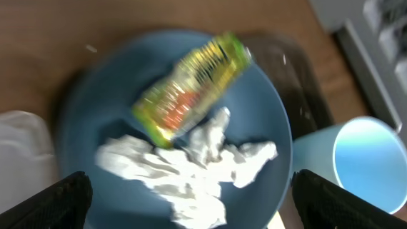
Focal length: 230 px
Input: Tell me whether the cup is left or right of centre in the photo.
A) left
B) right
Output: B
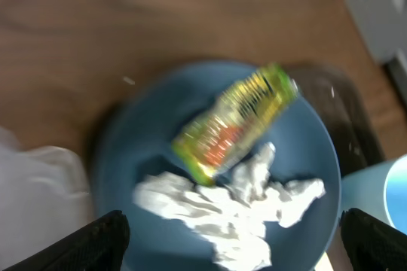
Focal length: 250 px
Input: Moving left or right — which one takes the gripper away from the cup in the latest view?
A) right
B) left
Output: B
